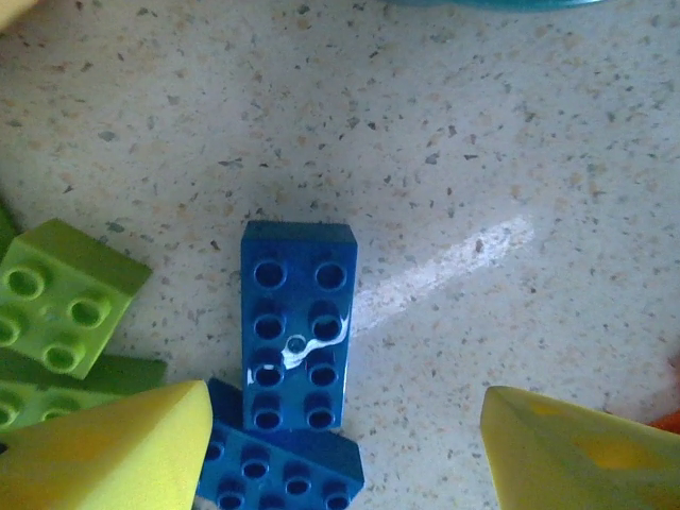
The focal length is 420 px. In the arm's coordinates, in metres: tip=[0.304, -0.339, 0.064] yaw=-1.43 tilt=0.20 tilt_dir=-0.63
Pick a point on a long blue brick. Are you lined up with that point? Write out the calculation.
Long blue brick: at (298, 325)
Where the gripper would land: (332, 342)
Error right in the picture: about -0.009 m
Error up in the picture: about 0.005 m
Picture right, in the arm's axes = (cos(yaw), sin(yaw)) = (cos(-1.43), sin(-1.43)) = (0.140, -0.990)
Picture up, in the arm's axes = (-sin(yaw), cos(yaw)) = (0.990, 0.140)
Move = error right * picture right + error up * picture up = -0.009 * (0.140, -0.990) + 0.005 * (0.990, 0.140) = (0.004, 0.010) m
New position = tip + move = (0.304, -0.339) + (0.004, 0.010) = (0.308, -0.329) m
Length of the move = sqrt(0.004^2 + 0.010^2) = 0.011 m
Lined up (within 0.02 m)? 0.011 < 0.02, so yes
